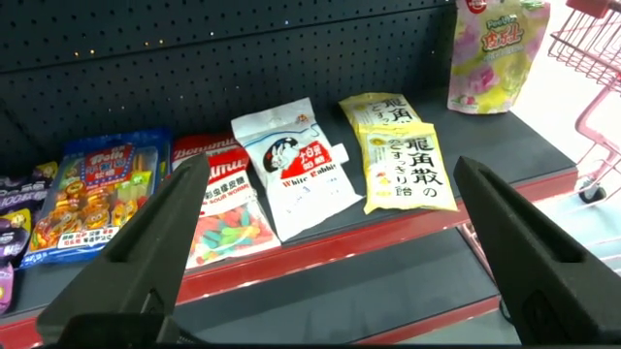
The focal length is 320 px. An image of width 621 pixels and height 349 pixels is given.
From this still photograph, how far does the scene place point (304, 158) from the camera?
497mm

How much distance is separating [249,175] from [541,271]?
45.2 cm

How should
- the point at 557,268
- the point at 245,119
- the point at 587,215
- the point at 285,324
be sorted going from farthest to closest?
the point at 587,215 → the point at 285,324 → the point at 245,119 → the point at 557,268

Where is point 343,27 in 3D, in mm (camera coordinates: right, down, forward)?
(57, -266, 550)

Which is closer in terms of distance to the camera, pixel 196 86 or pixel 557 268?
pixel 557 268

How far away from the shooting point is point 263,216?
45.3 cm

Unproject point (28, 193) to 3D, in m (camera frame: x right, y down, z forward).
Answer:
(-0.440, 0.018, 0.498)

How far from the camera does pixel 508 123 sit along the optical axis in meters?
0.61

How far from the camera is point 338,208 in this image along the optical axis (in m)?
0.47

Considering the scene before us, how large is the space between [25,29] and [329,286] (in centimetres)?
73.6

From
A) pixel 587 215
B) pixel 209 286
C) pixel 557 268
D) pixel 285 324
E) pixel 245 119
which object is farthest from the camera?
pixel 587 215

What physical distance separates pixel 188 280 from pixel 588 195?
1.28 metres

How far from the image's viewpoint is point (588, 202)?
43.00 inches

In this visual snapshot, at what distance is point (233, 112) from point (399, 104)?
0.32 meters

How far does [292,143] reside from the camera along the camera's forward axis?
511mm

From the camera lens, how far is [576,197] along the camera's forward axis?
1.14m

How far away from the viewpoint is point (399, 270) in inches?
32.26

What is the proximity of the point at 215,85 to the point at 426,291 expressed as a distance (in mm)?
669

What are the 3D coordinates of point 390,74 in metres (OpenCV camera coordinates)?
(0.162, -0.217, 0.642)

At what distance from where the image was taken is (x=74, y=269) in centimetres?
42.1

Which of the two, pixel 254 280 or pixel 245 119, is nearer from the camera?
pixel 254 280

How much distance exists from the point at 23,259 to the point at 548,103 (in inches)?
40.85

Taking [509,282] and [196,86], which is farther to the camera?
[196,86]
